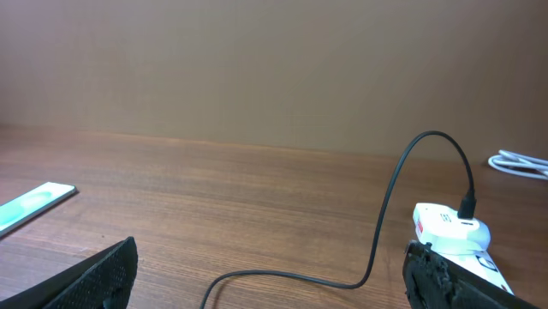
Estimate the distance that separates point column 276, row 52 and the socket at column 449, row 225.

17 in

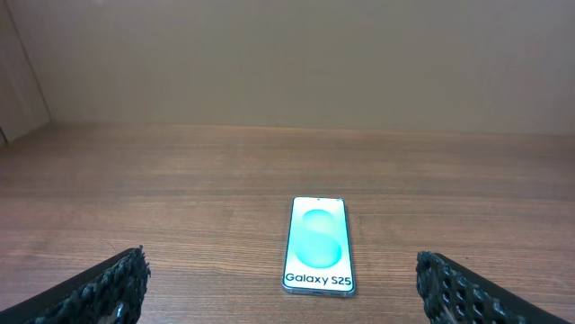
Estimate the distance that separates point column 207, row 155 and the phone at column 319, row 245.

11 in

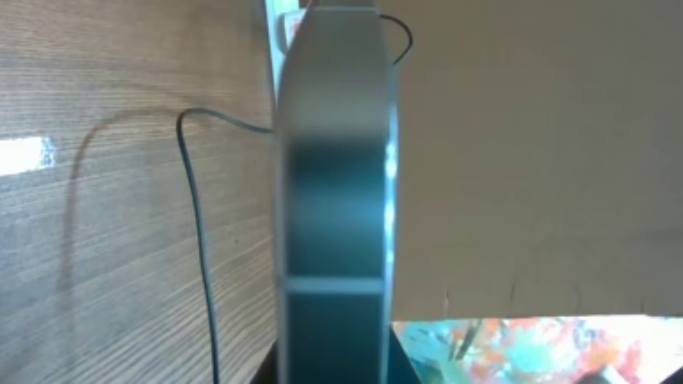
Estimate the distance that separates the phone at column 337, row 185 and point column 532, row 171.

38 in

